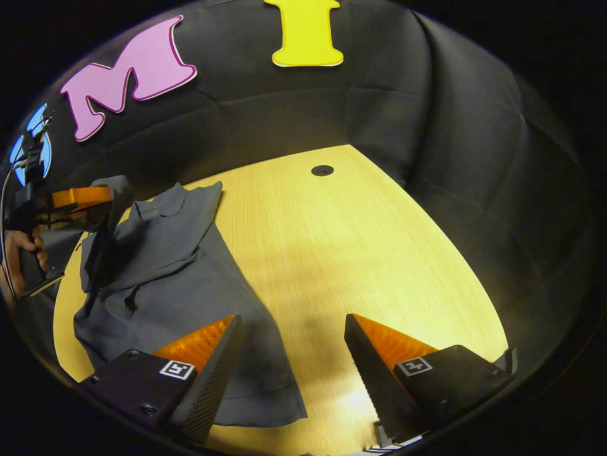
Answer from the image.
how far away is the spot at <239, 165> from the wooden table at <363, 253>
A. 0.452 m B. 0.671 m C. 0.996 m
A
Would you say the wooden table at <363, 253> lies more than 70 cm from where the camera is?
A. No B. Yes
A
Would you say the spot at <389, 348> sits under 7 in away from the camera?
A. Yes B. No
A
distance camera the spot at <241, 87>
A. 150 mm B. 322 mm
B
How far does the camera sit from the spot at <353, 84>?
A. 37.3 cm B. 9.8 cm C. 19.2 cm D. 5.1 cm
A
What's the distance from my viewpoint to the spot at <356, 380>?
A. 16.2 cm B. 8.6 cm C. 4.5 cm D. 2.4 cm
A
